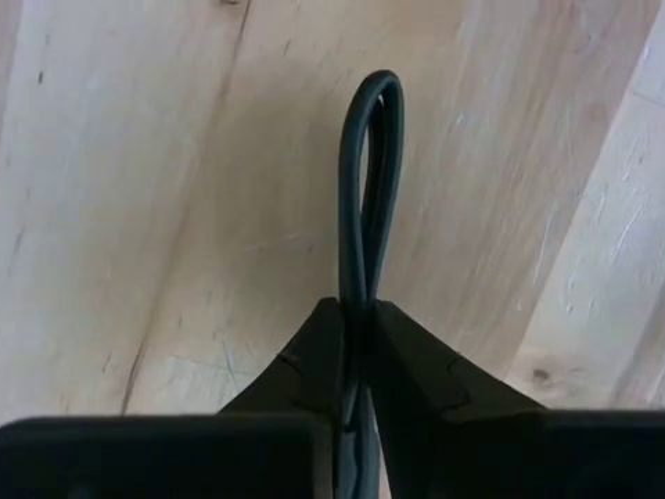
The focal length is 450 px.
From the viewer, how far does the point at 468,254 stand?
0.368 feet

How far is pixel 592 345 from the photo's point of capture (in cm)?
12.1

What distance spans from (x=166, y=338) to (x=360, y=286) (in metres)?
0.050

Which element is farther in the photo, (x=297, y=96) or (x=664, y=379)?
(x=664, y=379)

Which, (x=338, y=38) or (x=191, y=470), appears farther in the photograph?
(x=338, y=38)

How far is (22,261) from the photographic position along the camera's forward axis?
0.103m

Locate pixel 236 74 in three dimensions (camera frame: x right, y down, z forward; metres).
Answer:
(-0.021, -0.038, 0.098)

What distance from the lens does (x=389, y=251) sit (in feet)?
0.362

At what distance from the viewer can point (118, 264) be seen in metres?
0.105

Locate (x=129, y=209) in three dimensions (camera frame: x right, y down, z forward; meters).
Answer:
(-0.047, -0.009, 0.103)

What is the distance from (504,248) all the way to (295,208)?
53 millimetres

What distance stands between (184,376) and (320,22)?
90mm

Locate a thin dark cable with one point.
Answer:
(376,180)

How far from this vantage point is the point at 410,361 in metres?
0.074

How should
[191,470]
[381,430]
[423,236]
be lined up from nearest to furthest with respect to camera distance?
1. [191,470]
2. [381,430]
3. [423,236]

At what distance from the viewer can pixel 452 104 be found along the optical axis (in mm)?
103

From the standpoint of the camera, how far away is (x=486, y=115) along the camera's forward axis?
105 mm

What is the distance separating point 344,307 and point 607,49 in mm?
84
